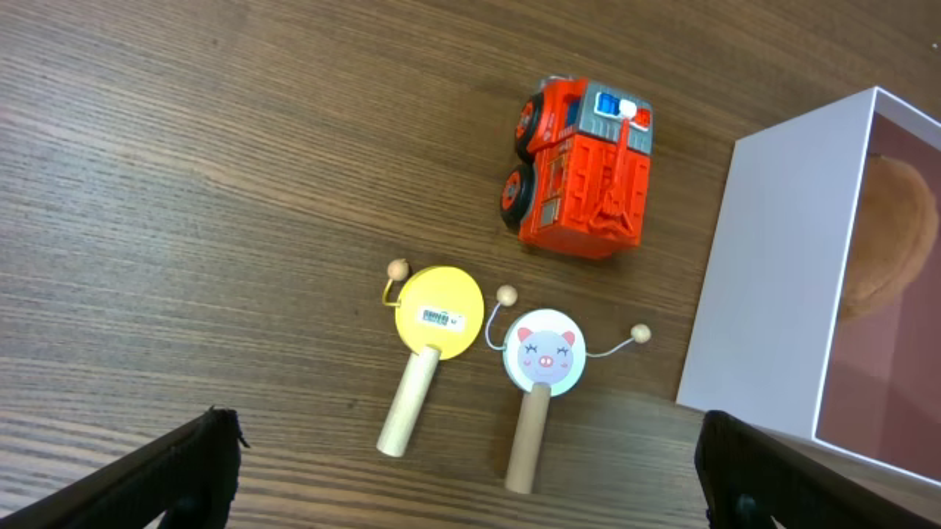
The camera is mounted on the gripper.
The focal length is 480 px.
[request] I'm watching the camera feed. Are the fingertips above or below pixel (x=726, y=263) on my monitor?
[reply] Below
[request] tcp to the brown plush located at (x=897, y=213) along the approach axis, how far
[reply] 18.3 centimeters
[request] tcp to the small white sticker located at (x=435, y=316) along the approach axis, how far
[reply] 14.3 centimeters
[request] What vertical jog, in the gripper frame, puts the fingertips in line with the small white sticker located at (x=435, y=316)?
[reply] 6.2 centimeters down
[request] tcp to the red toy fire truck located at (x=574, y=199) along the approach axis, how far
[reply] 14.5 centimeters
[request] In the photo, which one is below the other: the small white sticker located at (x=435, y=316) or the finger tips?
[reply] The finger tips
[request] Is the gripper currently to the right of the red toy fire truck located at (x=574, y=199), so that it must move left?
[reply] No
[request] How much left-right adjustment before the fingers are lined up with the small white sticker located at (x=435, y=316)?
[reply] 1.8 centimeters to the left
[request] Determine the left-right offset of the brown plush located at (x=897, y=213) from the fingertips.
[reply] 24.1 centimeters to the right
